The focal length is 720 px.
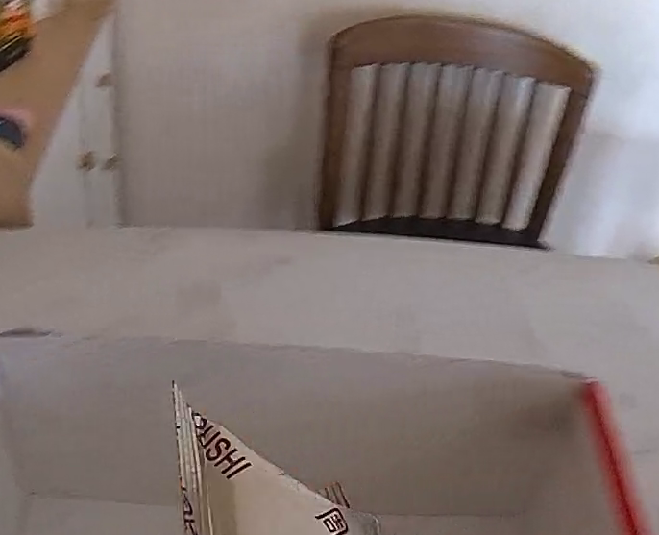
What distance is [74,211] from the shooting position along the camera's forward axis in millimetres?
789

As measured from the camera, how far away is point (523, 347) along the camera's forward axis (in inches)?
19.70

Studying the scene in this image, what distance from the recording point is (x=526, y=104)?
3.862ft

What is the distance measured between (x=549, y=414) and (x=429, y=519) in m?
0.094

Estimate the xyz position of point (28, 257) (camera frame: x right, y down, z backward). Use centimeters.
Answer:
(-23.0, -1.3, -52.0)

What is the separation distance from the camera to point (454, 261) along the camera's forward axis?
0.576 m

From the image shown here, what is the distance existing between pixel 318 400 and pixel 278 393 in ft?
0.061

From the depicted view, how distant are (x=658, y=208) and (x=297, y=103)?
800 mm

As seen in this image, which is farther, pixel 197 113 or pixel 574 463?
pixel 197 113

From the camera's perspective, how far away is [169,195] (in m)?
1.260

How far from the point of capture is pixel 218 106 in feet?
3.878

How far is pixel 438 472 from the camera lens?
1.139ft

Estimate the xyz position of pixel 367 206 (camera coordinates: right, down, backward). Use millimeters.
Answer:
(65, -105, -1245)

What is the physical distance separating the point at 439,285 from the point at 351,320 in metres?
0.087

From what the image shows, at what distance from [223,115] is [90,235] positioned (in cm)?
68.6

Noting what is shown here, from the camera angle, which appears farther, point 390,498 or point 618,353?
point 618,353

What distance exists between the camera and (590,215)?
141.5 centimetres

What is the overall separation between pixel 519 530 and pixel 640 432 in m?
0.139

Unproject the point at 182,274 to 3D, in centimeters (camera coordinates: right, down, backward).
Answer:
(-10.7, 0.4, -52.0)

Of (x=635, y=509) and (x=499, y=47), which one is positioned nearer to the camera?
(x=635, y=509)

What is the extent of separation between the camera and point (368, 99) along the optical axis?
1.133 metres

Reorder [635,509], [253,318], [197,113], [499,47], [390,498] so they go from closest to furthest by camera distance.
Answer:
[635,509], [390,498], [253,318], [499,47], [197,113]

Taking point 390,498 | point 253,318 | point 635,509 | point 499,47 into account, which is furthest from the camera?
point 499,47
